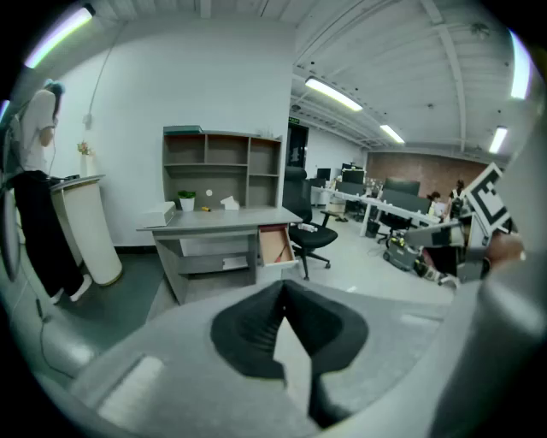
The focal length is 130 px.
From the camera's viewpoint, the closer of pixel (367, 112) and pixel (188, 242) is pixel (188, 242).
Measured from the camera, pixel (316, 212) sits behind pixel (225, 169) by 107 inches.
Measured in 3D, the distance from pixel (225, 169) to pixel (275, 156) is 18 inches.
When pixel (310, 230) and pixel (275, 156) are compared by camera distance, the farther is pixel (310, 230).
